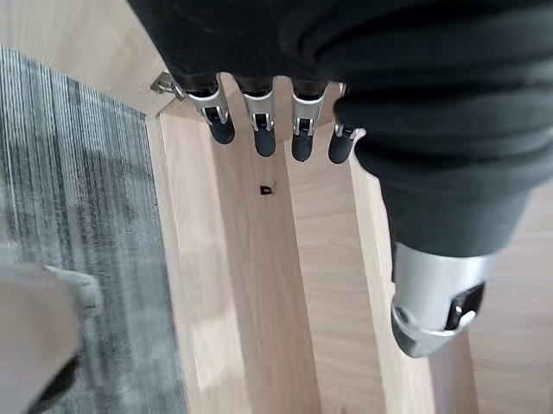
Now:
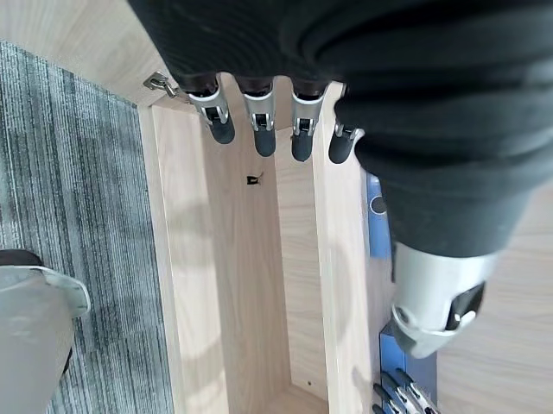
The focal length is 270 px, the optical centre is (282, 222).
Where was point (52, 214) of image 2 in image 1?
[54, 231]
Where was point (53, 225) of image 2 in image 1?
[55, 243]
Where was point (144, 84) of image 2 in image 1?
[151, 87]
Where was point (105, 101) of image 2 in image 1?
[112, 112]
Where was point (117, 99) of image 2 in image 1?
[124, 111]
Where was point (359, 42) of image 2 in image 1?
on the gripper
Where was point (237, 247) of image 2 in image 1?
[254, 262]
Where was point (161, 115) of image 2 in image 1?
[169, 124]
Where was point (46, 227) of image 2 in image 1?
[48, 246]
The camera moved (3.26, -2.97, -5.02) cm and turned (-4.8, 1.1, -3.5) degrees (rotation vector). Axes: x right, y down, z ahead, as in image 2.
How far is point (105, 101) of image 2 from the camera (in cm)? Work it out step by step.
Match in image 1: (112, 112)
Lens distortion: small
Without the rotation = (112, 112) rotated by (4.8, -1.1, 3.5) degrees = (106, 72)
Disparity in y = 72 − 101 = -29 px
Pixels from centre = 72 − 222 = -150 px
Depth = (focal length × move down − pixels from centre × move ahead) ÷ disparity = (270 × (-2.97) − (-150) × (-5.02)) ÷ (-29) = (-801.9 − 753) ÷ (-29) = -1554.9 ÷ (-29) = 53.6 cm
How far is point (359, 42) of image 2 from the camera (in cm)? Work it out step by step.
Match in image 1: it moves with the camera, so can't triangulate
Depth ≈ 5.1 cm
